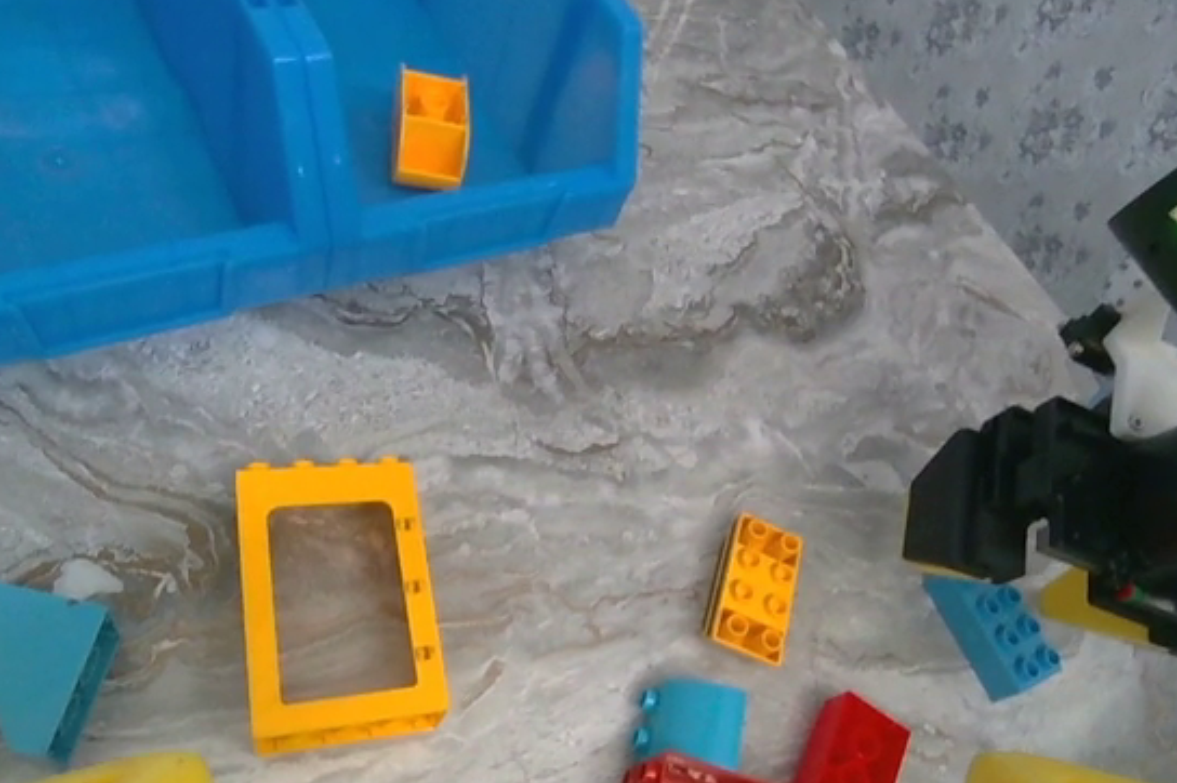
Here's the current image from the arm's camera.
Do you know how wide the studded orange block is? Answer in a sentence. The physical width of the studded orange block comes out to 3.6 centimetres.
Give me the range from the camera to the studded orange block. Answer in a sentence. Seen from the camera, the studded orange block lies at a depth of 36.3 centimetres.
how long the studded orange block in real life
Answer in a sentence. The estimated length of the studded orange block is 6.0 centimetres.
